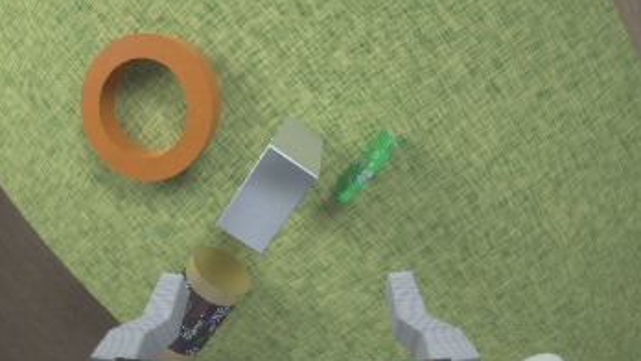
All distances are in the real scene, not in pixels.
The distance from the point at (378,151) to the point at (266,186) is 90 millimetres.
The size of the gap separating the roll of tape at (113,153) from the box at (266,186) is 39 millimetres.
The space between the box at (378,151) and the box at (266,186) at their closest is 27 millimetres.
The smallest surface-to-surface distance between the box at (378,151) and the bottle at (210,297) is 109 millimetres.
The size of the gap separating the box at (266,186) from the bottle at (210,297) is 71 millimetres.
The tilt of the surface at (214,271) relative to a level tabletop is 90°.
